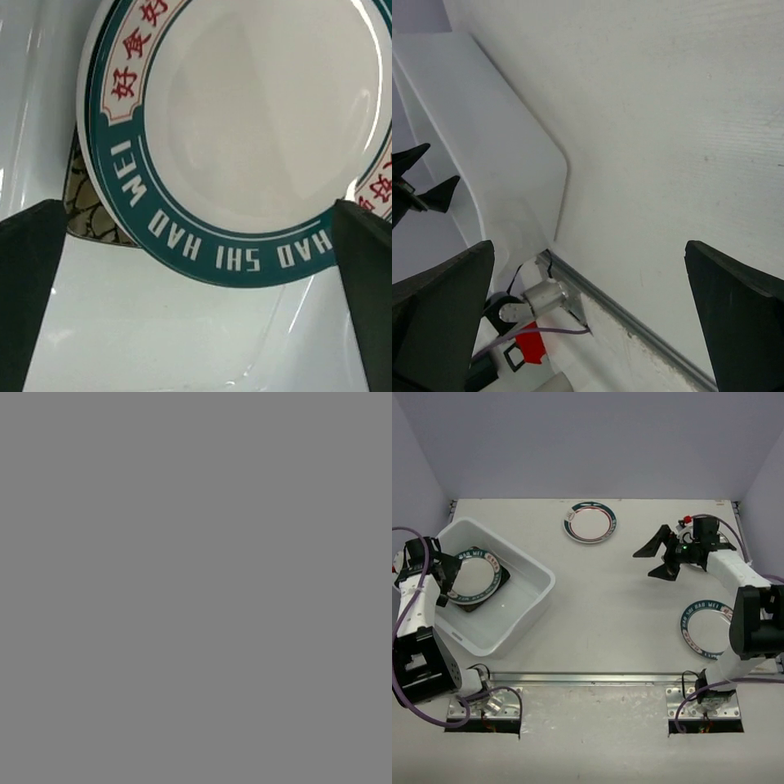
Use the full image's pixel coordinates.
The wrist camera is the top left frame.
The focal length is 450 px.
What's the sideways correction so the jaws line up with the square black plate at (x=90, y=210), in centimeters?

5.7 left

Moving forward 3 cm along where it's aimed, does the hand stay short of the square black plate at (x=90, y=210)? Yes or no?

Yes

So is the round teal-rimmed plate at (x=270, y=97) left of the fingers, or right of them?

right

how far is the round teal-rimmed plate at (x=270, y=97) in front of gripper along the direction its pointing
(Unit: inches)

3.4

